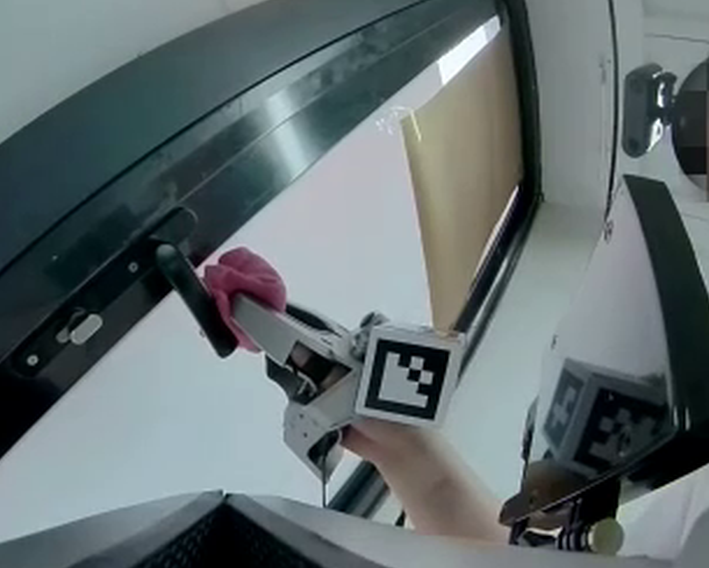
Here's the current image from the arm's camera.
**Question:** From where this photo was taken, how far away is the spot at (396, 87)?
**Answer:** Approximately 415mm

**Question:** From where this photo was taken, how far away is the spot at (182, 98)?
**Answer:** Approximately 186mm

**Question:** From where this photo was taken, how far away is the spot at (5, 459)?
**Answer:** Approximately 155mm

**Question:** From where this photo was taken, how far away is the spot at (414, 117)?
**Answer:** Approximately 483mm

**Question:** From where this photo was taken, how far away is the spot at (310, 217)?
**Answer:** Approximately 383mm

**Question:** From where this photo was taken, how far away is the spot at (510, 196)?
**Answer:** Approximately 940mm

